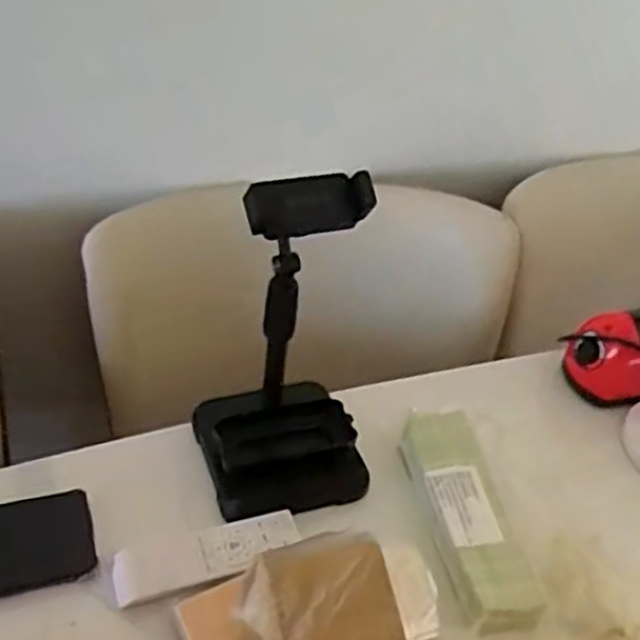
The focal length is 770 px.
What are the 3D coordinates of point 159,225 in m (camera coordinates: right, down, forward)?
(-0.155, -0.090, 0.735)

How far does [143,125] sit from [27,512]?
312 mm

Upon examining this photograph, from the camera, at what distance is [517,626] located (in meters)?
0.54

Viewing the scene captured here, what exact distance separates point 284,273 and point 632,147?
55.8 centimetres

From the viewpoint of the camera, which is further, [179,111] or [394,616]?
[179,111]

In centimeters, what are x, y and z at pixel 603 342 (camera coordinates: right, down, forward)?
(25.9, 2.1, 71.1)

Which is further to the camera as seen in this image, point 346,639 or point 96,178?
point 96,178

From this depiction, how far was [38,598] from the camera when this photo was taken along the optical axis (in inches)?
20.41

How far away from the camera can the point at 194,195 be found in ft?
2.48

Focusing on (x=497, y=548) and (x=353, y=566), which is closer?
(x=353, y=566)

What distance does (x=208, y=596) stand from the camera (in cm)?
50.8

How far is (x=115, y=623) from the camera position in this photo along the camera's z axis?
1.676ft

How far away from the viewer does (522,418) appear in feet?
2.31

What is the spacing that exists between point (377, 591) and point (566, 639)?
0.17 metres

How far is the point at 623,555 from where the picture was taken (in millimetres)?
595

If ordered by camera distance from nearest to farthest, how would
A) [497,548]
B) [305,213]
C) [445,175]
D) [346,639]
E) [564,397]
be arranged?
[346,639], [305,213], [497,548], [564,397], [445,175]

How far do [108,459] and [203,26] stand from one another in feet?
1.11

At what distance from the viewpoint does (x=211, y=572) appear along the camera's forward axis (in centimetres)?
53.3

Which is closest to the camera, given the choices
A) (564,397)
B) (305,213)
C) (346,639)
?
(346,639)

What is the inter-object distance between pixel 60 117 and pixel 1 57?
9.2 centimetres

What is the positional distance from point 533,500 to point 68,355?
51.3cm

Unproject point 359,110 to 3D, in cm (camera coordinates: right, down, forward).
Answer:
(3.4, -18.5, 68.4)

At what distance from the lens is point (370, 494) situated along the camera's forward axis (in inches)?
24.13
